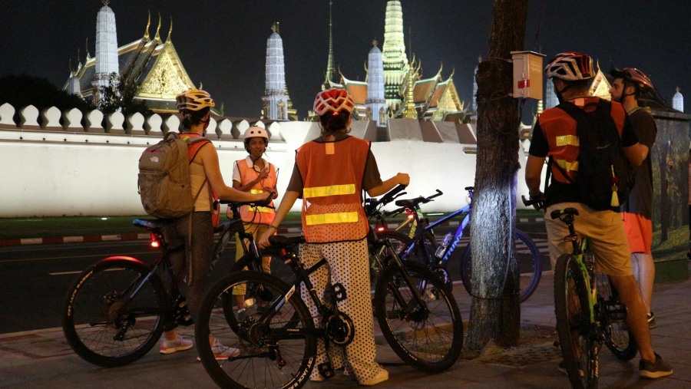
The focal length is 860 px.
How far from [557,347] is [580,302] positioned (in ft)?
4.15

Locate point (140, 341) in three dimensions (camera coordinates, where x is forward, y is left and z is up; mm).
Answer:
(5367, 1282, -915)

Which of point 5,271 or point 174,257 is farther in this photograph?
point 5,271

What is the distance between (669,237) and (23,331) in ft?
21.0

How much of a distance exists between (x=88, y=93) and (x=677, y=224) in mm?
46178

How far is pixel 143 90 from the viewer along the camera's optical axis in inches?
1780

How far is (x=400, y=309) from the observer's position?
16.1 ft

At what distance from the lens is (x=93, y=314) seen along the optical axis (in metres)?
5.13

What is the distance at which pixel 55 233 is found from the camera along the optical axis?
1839 centimetres

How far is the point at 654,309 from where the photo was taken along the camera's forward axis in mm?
7117

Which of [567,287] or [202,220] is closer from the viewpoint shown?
[567,287]

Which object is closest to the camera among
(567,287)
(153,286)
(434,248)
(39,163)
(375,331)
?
(567,287)

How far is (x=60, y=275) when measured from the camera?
10484 millimetres

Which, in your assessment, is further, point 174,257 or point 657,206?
point 657,206

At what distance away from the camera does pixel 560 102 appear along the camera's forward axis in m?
4.67

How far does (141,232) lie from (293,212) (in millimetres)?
13628

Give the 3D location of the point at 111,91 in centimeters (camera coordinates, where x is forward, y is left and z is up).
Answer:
(4197, 1141, 502)

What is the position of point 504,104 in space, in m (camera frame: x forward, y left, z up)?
(5.48, -1.01, 0.57)

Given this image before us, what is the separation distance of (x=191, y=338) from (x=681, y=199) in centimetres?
568

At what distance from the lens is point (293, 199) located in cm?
470

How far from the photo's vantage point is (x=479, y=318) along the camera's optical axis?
18.0ft

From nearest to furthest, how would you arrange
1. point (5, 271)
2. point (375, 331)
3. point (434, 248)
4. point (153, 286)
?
point (153, 286)
point (375, 331)
point (434, 248)
point (5, 271)

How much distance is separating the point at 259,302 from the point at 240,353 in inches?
13.8
